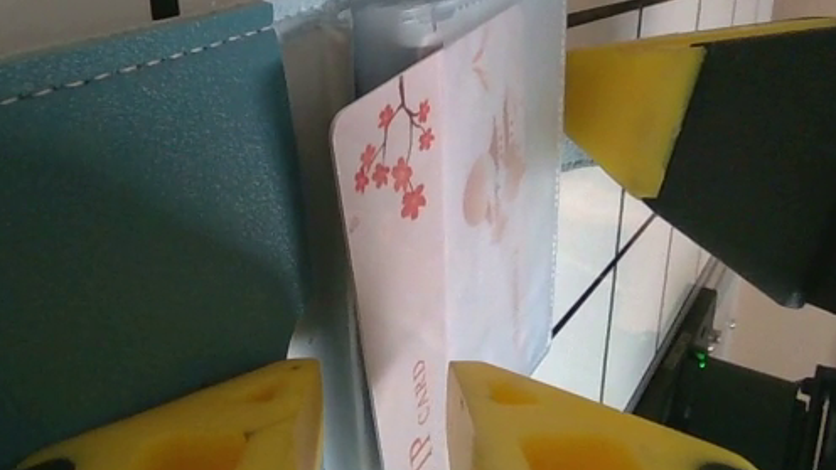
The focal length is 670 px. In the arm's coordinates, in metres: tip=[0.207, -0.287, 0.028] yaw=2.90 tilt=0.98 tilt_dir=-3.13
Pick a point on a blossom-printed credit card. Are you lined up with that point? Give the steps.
Blossom-printed credit card: at (428, 152)
Going straight down, the gripper lands at: (358, 381)
Offset right in the picture: about 0.016 m
Offset up in the picture: about 0.031 m
Picture right, in the arm's axes = (cos(yaw), sin(yaw)) = (cos(2.90), sin(2.90)) = (-0.971, 0.239)
Picture up, in the arm's axes = (-sin(yaw), cos(yaw)) = (-0.239, -0.971)
Move = offset right * picture right + offset up * picture up = 0.016 * (-0.971, 0.239) + 0.031 * (-0.239, -0.971) = (-0.023, -0.026) m
New position = tip + move = (0.207, -0.287) + (-0.023, -0.026) = (0.184, -0.313) m
Distance to move = sqrt((-0.023)^2 + (-0.026)^2) = 0.035 m
Lined up (within 0.02 m)? 0.035 >= 0.02, so no
